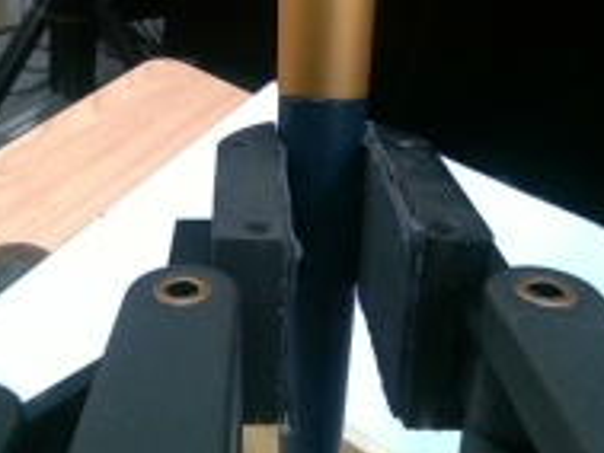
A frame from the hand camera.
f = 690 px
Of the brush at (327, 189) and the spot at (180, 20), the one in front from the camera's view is the brush at (327, 189).
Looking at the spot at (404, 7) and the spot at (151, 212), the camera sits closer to the spot at (151, 212).
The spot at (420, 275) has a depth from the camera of 80mm.
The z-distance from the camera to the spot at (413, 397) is 87mm.
